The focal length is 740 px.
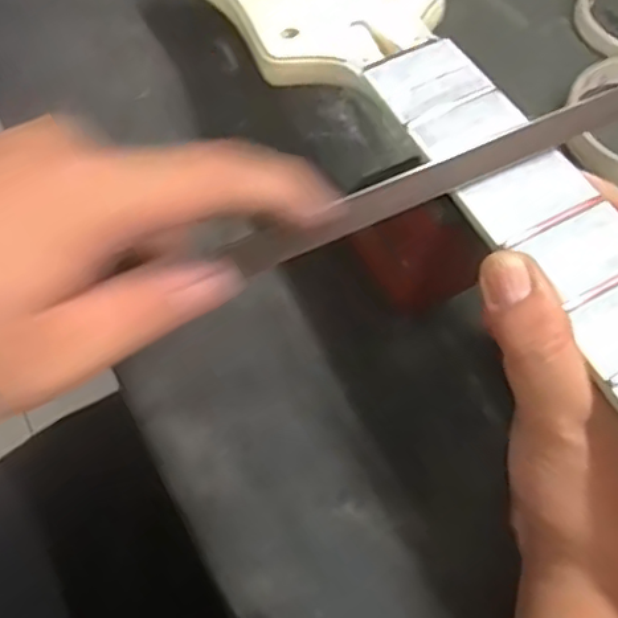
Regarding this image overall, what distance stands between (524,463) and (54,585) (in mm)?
321

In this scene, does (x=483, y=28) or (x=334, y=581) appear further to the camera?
(x=483, y=28)

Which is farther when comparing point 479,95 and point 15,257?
point 479,95

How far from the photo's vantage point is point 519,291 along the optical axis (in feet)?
0.80

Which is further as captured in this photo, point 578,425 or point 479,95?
point 479,95

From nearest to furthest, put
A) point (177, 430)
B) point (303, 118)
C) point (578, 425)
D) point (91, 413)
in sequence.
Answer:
point (578, 425) < point (177, 430) < point (303, 118) < point (91, 413)

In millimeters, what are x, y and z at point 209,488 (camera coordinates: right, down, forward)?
(-44, 79, 331)

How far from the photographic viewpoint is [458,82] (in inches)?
11.74

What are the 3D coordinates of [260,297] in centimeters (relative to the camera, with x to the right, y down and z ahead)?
(-2.4, -0.6, 36.5)

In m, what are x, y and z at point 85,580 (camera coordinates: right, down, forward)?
(-0.136, 0.164, 0.460)

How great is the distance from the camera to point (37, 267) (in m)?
0.19

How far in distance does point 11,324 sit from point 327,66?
0.19 m

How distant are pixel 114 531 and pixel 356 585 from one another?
0.22 meters

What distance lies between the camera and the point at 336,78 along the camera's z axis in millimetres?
317

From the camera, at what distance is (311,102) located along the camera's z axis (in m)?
0.43

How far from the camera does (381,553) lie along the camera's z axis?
0.32m

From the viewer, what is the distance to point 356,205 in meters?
0.26

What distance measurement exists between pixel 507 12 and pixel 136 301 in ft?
1.14

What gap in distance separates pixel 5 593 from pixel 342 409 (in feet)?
0.83

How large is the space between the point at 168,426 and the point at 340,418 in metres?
0.08

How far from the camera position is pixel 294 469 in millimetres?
335

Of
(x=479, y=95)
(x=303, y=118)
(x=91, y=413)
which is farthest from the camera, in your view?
(x=91, y=413)

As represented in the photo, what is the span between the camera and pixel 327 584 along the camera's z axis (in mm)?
312
